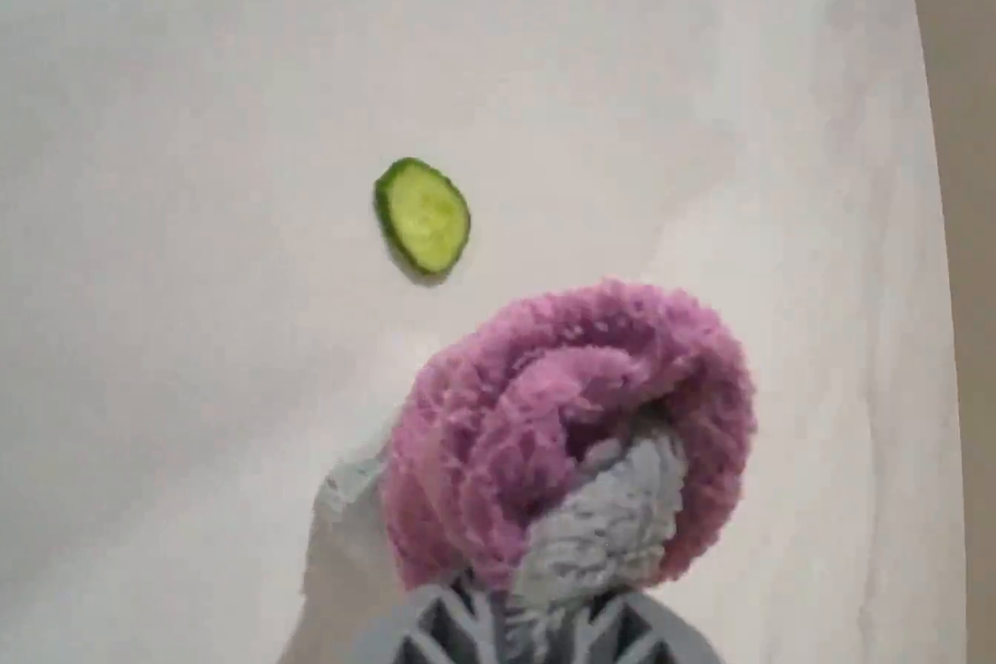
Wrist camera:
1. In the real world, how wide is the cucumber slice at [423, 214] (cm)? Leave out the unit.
3.1
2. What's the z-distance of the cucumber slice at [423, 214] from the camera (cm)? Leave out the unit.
19.1
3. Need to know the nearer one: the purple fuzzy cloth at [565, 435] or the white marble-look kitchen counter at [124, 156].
purple fuzzy cloth
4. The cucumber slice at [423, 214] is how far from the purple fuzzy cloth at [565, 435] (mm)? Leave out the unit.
108
